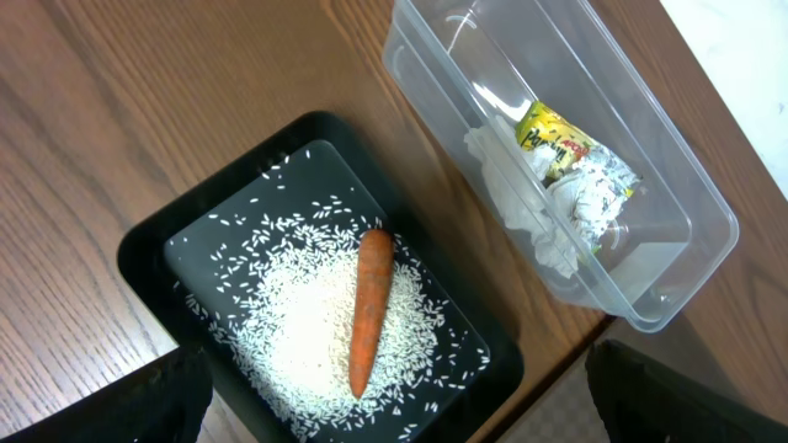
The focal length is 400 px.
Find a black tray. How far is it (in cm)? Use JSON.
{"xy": [163, 259], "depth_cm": 29.8}
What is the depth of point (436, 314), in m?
0.343
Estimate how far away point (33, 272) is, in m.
0.281
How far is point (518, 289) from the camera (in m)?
0.369
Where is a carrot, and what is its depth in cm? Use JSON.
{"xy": [376, 250], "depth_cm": 31.1}
